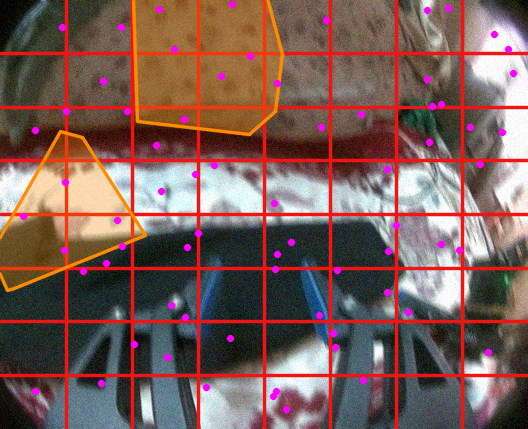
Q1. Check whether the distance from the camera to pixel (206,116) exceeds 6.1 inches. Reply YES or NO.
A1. YES

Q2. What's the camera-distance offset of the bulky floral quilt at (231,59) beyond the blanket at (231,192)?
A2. 1.8 inches

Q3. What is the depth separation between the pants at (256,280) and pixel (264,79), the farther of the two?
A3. 6.3 inches

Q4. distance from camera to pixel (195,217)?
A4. 7.9 inches

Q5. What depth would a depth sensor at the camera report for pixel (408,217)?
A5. 12.3 inches

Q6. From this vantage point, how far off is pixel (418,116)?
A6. 16.7 inches

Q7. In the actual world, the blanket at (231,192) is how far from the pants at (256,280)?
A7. 4.8 inches

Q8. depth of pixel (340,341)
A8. 2.5 inches

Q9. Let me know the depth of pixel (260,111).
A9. 13.8 inches

